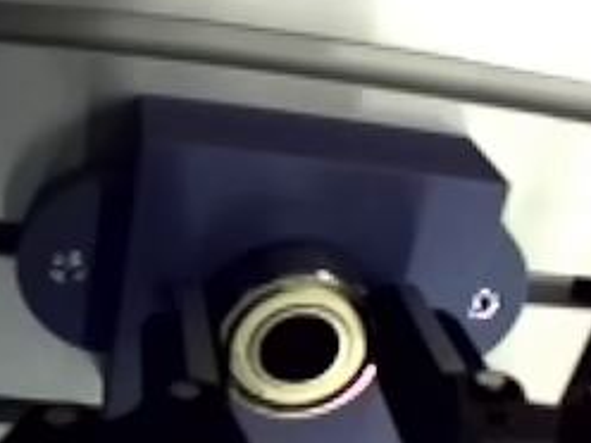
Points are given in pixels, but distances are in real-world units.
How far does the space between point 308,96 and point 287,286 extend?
0.044 meters

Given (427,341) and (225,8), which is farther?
(225,8)

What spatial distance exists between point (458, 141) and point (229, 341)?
0.221ft

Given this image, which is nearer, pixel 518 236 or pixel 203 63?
pixel 203 63

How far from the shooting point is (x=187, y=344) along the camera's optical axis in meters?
0.153

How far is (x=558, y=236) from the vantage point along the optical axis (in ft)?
0.727

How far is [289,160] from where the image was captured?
0.565 feet

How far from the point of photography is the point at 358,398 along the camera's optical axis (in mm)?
198

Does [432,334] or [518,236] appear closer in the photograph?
[432,334]

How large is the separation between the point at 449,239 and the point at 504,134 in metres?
0.035

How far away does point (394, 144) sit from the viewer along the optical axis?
0.621 ft

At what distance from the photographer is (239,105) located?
0.189 m

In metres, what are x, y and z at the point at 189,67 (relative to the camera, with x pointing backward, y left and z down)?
(-0.186, 0.021, -0.032)

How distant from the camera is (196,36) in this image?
187 mm

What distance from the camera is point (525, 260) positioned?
0.696 ft

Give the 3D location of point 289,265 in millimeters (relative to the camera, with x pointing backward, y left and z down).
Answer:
(-175, 1, 8)

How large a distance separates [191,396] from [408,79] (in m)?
0.098
